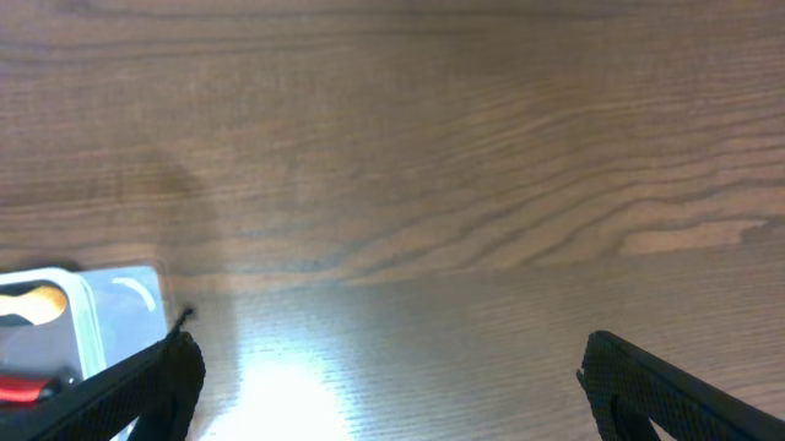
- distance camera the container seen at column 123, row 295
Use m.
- 0.318 m
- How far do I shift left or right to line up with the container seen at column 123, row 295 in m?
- 0.215 m to the left
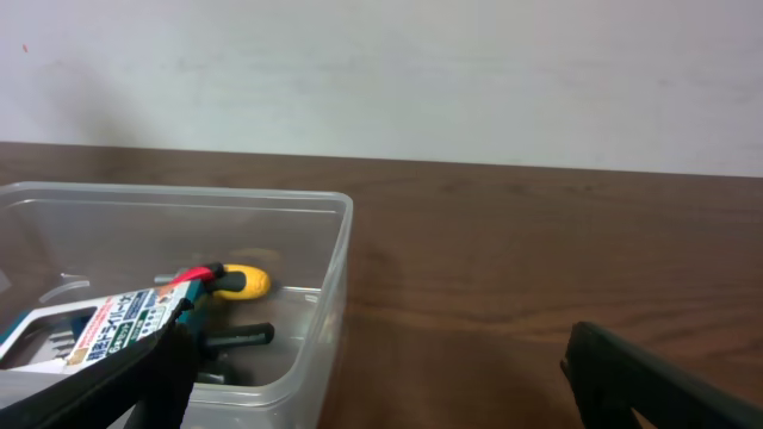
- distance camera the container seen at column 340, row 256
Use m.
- 0.250 m
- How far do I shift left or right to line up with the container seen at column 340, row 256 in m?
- 0.025 m to the left
